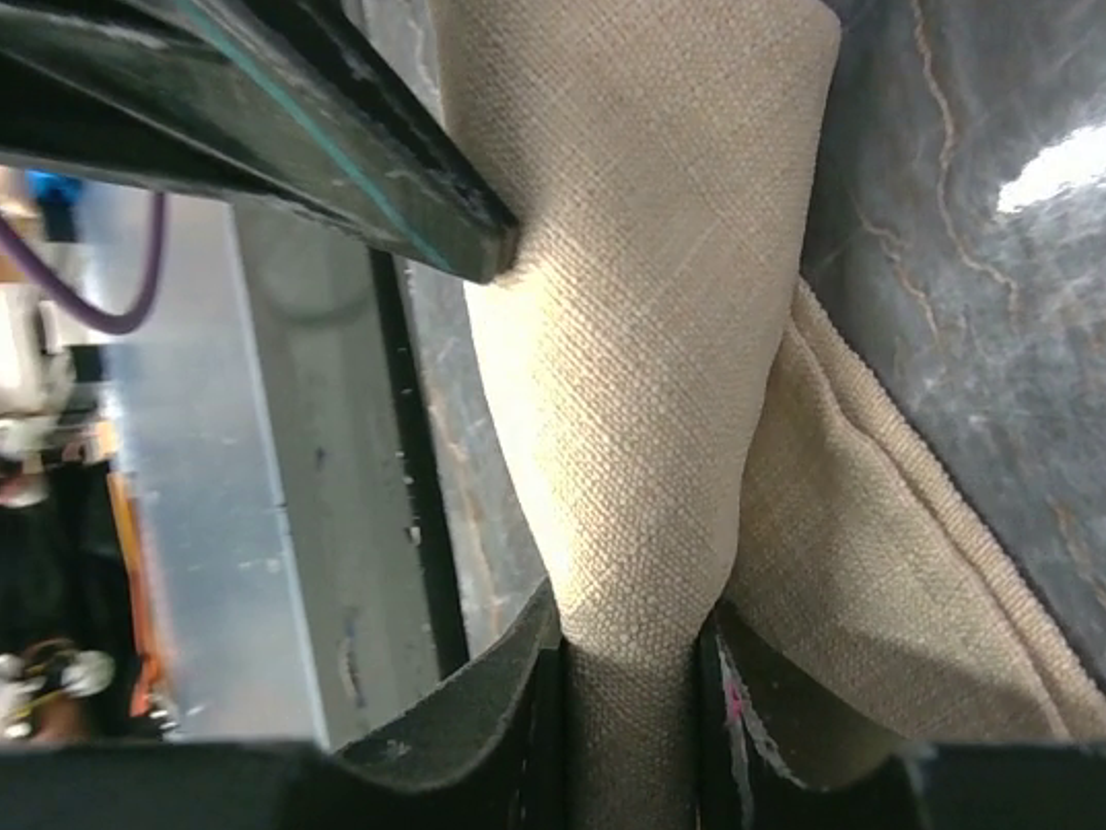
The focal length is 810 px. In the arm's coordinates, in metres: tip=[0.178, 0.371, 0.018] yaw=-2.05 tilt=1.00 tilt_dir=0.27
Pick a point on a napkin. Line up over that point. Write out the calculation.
Napkin: pixel (651, 301)
Spot straight below the gripper: (682, 585)
Error right in the image ≈ 0.026 m (measured parallel to the ground, though from here the point appears left of the landing spot)
Error up in the image ≈ 0.053 m
Image right, in the arm's axes = (cos(yaw), sin(yaw)) = (cos(-2.05), sin(-2.05)) = (-0.461, -0.887)
Image up, in the arm's axes = (-sin(yaw), cos(yaw)) = (0.887, -0.461)
Move = error right × image right + error up × image up = 0.026 × (-0.461, -0.887) + 0.053 × (0.887, -0.461) = (0.035, -0.047) m
Goal = tip + move = (0.178, 0.371) + (0.035, -0.047) = (0.213, 0.324) m
Distance to move = √(0.035² + (-0.047)²) = 0.059 m
Lined up before moving (within 0.02 m)? 0.059 ≥ 0.02, so no
